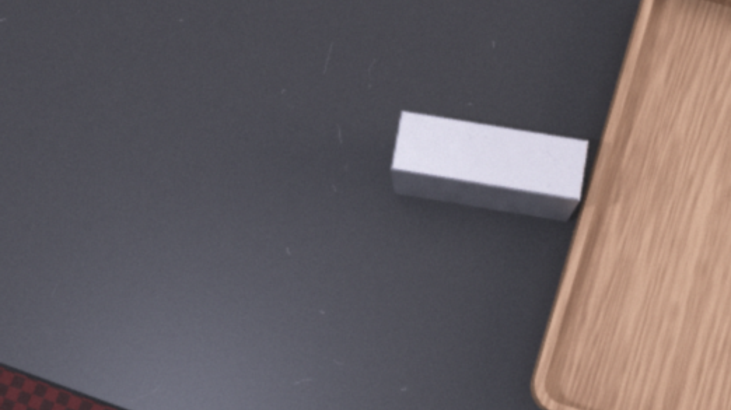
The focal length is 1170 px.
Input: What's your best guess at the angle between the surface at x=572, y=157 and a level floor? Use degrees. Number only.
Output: 0
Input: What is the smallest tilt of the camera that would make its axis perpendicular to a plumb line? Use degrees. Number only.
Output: 78
